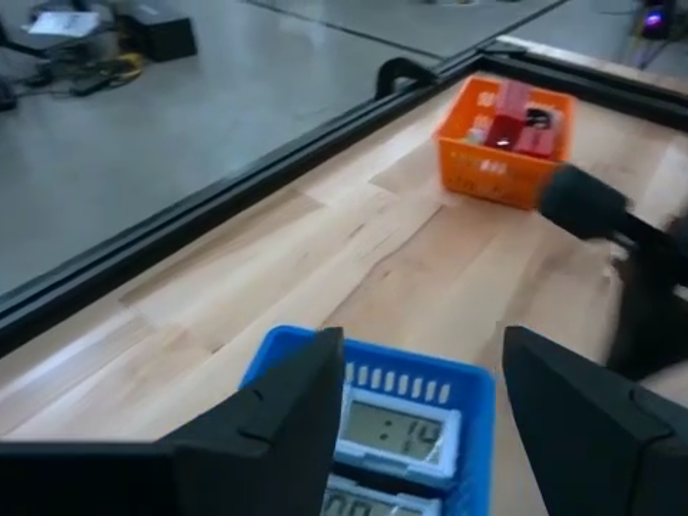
Less than 13 centimetres from the camera: is that where the blue basket @ (396, 389) is? True or false? false
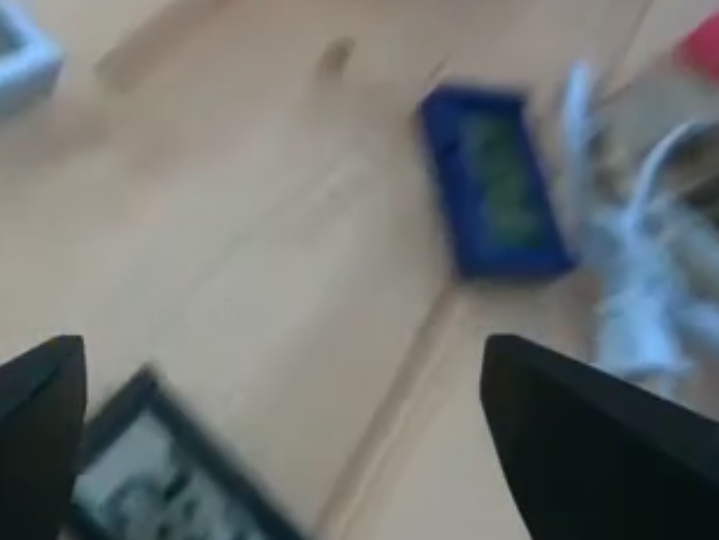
Less than 22 centimetres from the camera: is that where the dark flat rectangle @ (196, 527) is? True or false? true
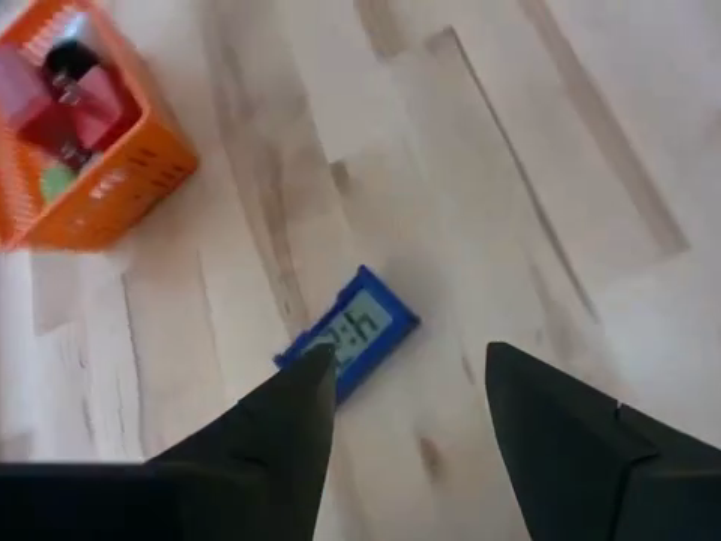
Less than 40 centimetres from the camera: is that where the small blue clock @ (352, 334) is? True or false? true
